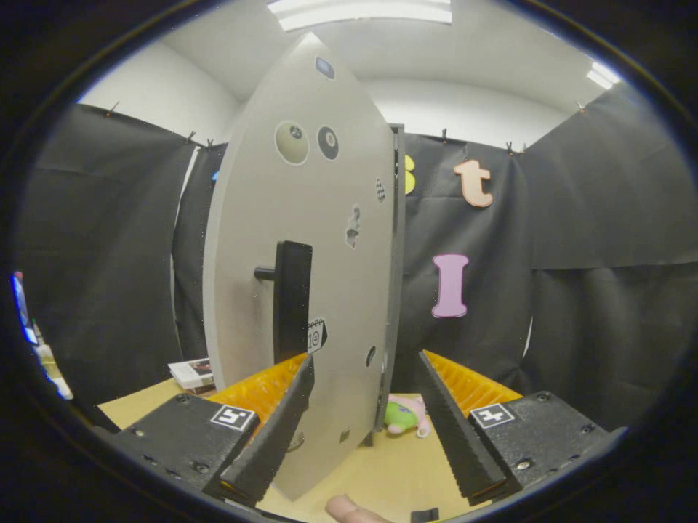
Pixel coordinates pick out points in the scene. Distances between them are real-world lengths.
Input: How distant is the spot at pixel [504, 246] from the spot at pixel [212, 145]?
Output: Straight line: 1734 mm.
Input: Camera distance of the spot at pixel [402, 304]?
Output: Somewhere near 980 mm.
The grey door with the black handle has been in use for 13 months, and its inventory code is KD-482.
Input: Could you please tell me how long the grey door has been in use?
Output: 13 months.
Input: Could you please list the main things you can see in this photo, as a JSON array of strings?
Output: ["light grey door or panel with stickers", "black handle", "black gripper jaws with orange parts", "pink and green soft toy", "purple letter I", "orange letter t", "black curtains", "clips", "ceiling lights", "light wooden tabletop", "fingertip"]
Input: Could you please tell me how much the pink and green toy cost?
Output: I'm sorry, but the photo doesn't show what the toy cost.
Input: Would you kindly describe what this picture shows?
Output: A fisheye view shows a two-jawed gripper in front of a light grey, sticker-covered door with a black handle, on a pale tabletop surrounded by black curtains with colourful letters.
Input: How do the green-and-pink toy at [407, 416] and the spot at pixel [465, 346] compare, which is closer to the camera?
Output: Looks like the green-and-pink toy at [407, 416].
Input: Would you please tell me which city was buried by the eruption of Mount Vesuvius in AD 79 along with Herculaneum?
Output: Pompeii was buried along with Herculaneum.
